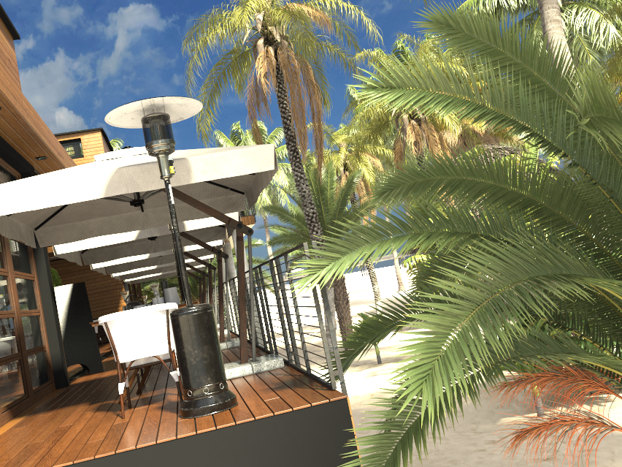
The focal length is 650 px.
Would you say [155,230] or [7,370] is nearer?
[7,370]

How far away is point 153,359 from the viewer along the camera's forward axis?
545cm

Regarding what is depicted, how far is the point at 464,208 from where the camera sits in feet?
14.3

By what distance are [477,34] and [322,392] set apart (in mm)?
2817

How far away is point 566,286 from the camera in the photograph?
3110 mm

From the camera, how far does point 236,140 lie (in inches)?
2059

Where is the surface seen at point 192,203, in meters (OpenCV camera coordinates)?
(-1.15, -0.29, 6.22)

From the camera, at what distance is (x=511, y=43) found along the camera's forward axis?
466 centimetres

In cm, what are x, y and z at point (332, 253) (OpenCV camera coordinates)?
(14, 13, 429)

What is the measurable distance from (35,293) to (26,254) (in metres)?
0.51

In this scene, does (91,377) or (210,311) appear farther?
(91,377)

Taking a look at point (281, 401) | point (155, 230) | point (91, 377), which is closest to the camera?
point (281, 401)

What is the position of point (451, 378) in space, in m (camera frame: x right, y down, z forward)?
(0.57, 0.58, 2.64)

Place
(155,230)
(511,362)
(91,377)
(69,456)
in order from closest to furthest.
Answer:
(511,362) < (69,456) < (155,230) < (91,377)

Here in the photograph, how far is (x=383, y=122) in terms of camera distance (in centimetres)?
2229

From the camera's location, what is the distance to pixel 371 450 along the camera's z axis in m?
3.43

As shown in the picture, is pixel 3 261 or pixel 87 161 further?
pixel 87 161

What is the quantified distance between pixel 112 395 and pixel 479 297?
4.65m

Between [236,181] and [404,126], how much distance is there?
1614 cm

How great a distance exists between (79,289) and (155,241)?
4.64ft

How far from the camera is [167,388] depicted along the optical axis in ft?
20.1

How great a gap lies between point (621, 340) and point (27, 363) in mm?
5853

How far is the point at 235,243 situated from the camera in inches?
903
